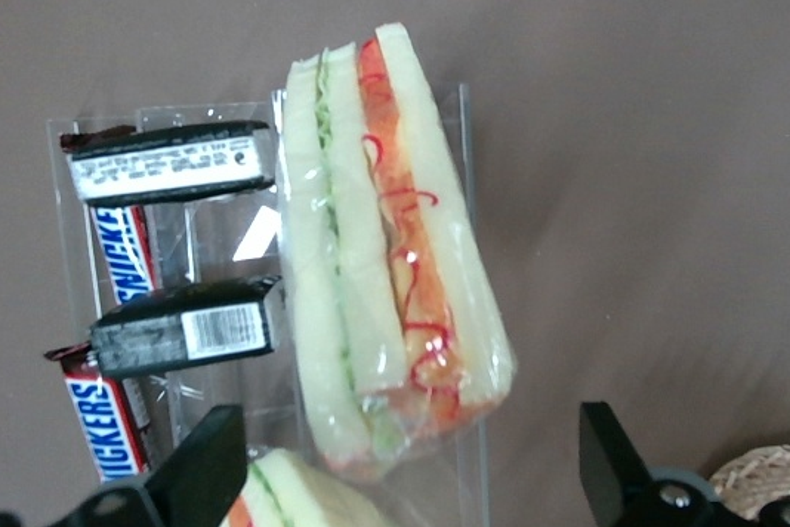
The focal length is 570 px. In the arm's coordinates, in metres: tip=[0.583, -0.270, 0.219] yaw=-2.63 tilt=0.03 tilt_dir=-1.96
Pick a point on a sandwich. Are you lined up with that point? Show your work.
Sandwich: at (403, 345)
Where the gripper would land: (418, 404)
Gap right in the image ~ -0.004 m
Gap up in the image ~ 0.018 m
Image right, in the arm's axes = (cos(yaw), sin(yaw)) = (cos(-2.63), sin(-2.63)) = (-0.872, -0.490)
Image up, in the arm's axes = (-sin(yaw), cos(yaw)) = (0.490, -0.872)
Move = gap right * image right + gap up * image up = -0.004 * (-0.872, -0.490) + 0.018 * (0.490, -0.872) = (0.012, -0.014) m
Goal = tip + move = (0.583, -0.270) + (0.012, -0.014) = (0.595, -0.284) m
Length of the move = sqrt(0.012**2 + (-0.014)**2) = 0.018 m
Lined up (within 0.02 m)? 0.018 < 0.02, so yes
